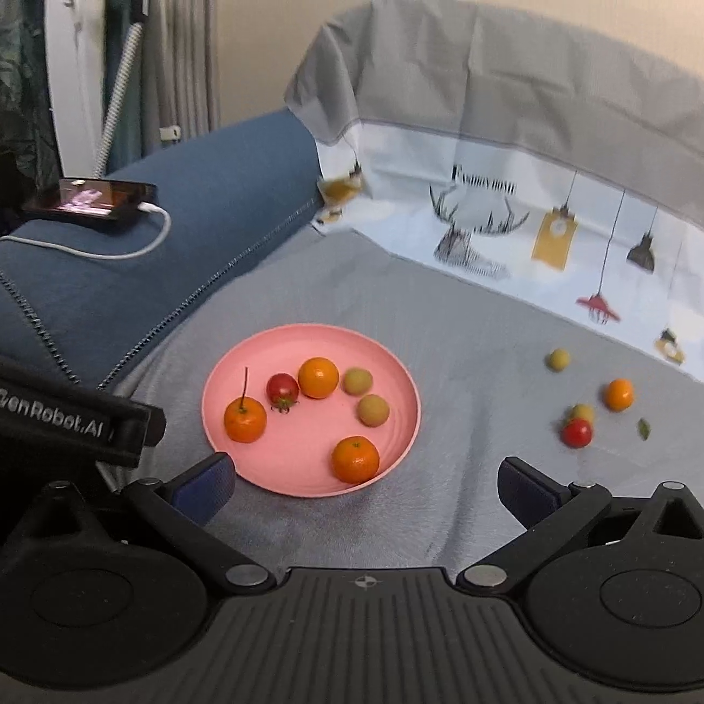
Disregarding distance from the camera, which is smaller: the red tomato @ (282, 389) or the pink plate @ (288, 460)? red tomato
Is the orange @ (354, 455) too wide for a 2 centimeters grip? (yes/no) Yes
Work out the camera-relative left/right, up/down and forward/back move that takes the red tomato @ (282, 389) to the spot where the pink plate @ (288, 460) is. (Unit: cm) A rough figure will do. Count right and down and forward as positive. (1, 6, -3)
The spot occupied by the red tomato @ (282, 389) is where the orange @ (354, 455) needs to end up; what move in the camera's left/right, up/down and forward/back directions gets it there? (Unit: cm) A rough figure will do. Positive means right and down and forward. (-7, -5, 5)
